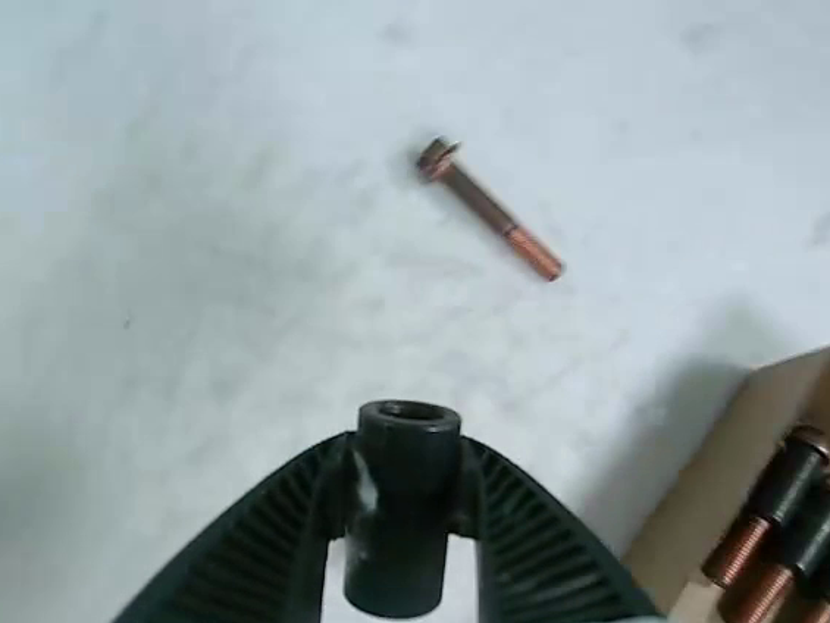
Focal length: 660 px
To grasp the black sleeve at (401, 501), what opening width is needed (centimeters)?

Probably around 1.9 centimeters.

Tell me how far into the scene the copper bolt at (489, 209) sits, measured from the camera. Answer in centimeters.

25.2 centimeters.

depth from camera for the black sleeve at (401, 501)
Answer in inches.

Depth: 4.8 inches.

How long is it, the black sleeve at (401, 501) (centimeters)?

Around 4.2 centimeters long.

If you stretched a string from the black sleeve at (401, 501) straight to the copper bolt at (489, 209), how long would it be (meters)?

That's roughly 0.156 meters.

